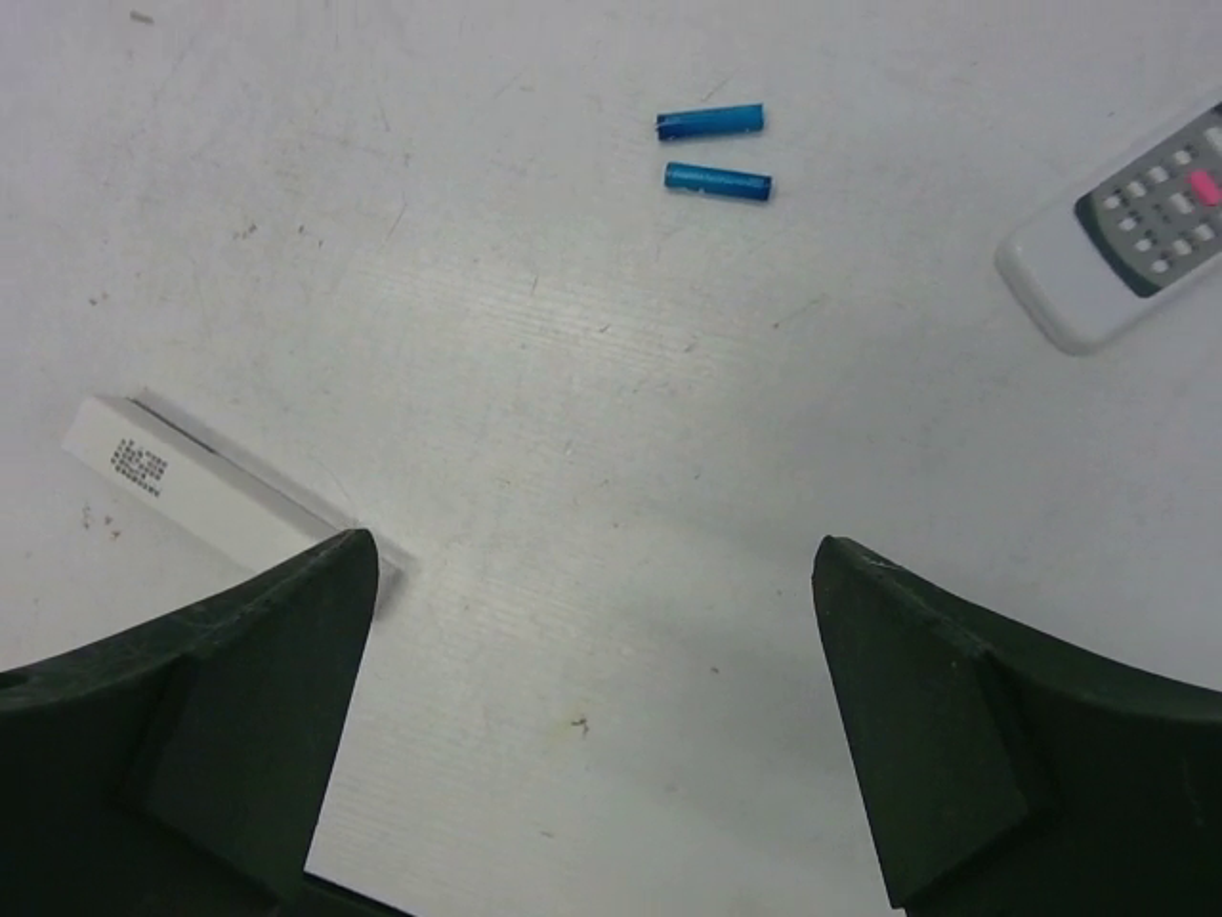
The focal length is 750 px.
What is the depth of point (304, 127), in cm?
33.1
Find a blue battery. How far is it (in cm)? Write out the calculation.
Position in the image: (745, 119)
Edge pixels: (657, 128), (763, 117)
Size in pixels = sqrt((763 - 657)^2 + (128 - 117)^2) = 107 px
Real size: about 4.3 cm
Distance = focal length * real size / size in pixels = 750 * 4.3 / 107 = 30.1 cm
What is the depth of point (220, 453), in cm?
33.7
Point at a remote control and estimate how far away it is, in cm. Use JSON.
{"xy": [1104, 256], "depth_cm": 27.7}
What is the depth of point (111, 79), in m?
0.34
